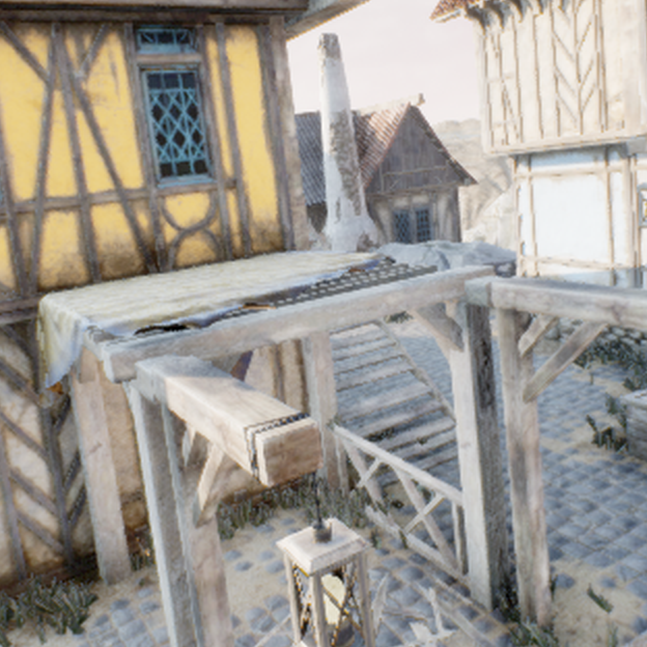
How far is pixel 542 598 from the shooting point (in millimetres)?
5660

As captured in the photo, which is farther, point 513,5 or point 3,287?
point 513,5

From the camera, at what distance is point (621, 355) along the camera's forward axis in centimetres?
1226

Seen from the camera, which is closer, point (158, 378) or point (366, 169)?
point (158, 378)

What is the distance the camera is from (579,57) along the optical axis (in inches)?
443

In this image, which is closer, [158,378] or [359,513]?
[158,378]

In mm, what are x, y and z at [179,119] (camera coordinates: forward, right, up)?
(7214, -1617, 2307)

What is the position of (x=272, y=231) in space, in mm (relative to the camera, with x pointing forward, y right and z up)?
(8004, -624, 1155)

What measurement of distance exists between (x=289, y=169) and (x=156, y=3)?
7.90 ft

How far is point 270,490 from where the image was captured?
27.8ft

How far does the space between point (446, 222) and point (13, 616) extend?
19.0 meters

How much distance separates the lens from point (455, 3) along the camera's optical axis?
43.0 ft

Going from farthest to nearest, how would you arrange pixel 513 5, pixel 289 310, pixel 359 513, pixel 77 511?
pixel 513 5, pixel 359 513, pixel 77 511, pixel 289 310

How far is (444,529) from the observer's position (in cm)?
752

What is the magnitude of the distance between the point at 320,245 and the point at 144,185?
16.3 ft

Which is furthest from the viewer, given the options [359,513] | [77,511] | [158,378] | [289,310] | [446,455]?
[446,455]

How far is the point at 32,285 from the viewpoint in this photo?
669 cm

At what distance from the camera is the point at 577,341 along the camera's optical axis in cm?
467

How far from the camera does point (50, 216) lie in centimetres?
670

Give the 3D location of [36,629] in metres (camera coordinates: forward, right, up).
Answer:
(6.43, -2.67, -2.80)

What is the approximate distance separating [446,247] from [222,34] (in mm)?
13152

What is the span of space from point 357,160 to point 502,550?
15809mm

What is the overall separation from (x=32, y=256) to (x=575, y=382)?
884cm
